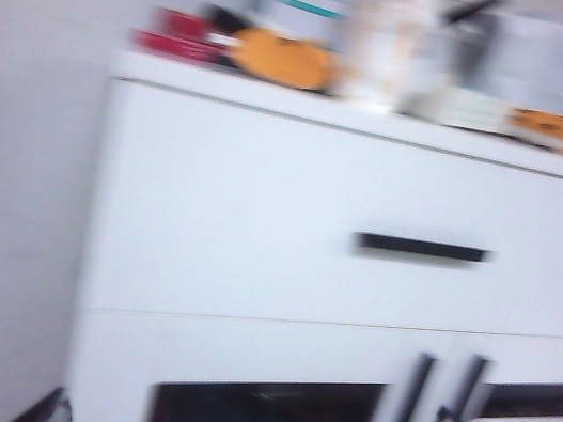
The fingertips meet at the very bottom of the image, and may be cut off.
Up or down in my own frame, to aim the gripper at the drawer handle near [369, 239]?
down
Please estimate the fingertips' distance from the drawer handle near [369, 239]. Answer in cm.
approx. 38.1 centimeters
